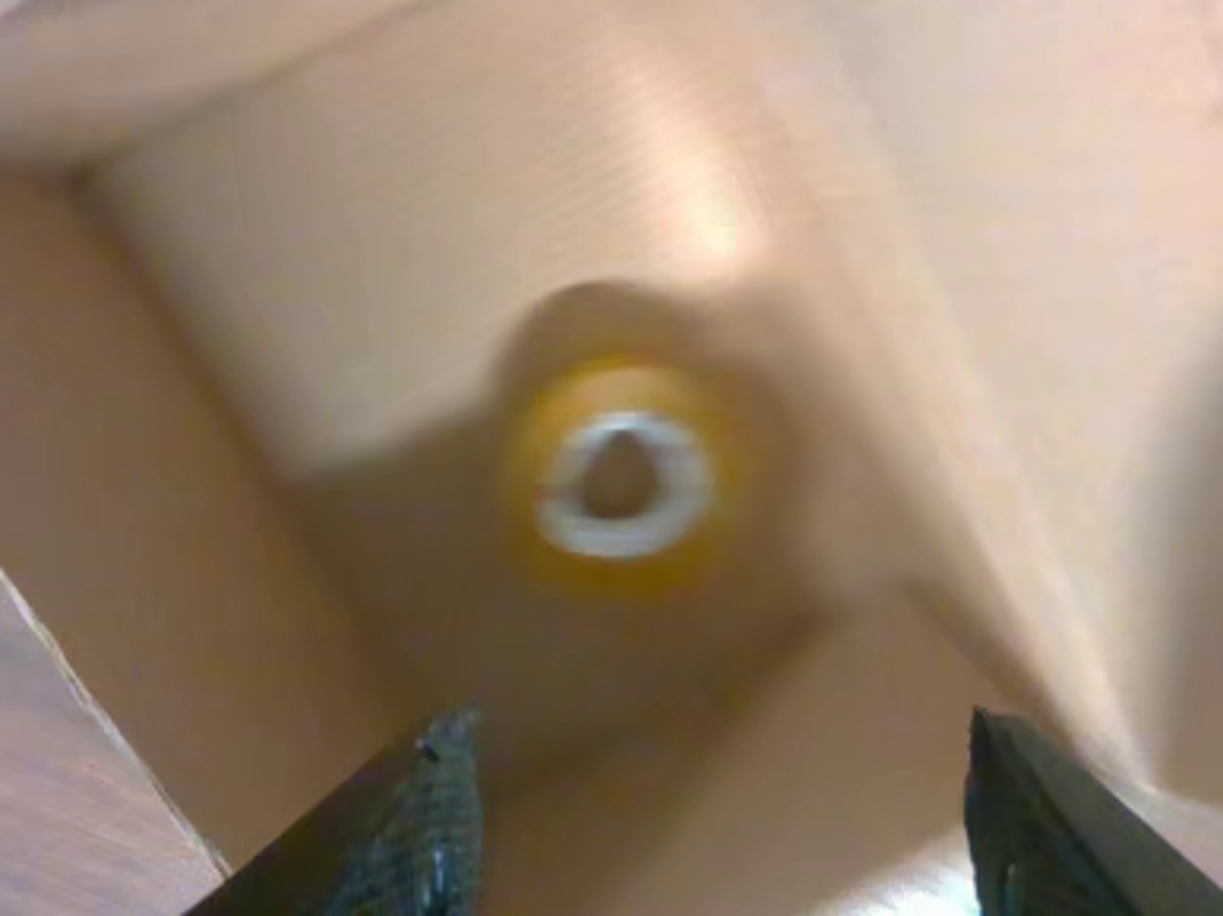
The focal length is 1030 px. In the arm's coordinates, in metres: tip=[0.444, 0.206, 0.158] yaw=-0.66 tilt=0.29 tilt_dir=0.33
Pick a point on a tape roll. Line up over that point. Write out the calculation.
Tape roll: at (620, 450)
Spot straight below the gripper: (625, 414)
Error right in the image ≈ -0.001 m
Error up in the image ≈ -0.010 m
Image right, in the arm's axes = (cos(yaw), sin(yaw)) = (cos(-0.66), sin(-0.66)) = (0.790, -0.613)
Image up, in the arm's axes = (-sin(yaw), cos(yaw)) = (0.613, 0.790)
Move = error right × image right + error up × image up = -0.001 × (0.790, -0.613) + (-0.010) × (0.613, 0.790) = (-0.007, -0.007) m
Target = tip + move = (0.444, 0.206) + (-0.007, -0.007) = (0.437, 0.199) m
Distance to move = √((-0.007)² + (-0.007)²) = 0.010 m
Lined up already (within 0.02 m)? 0.010 < 0.02, so yes
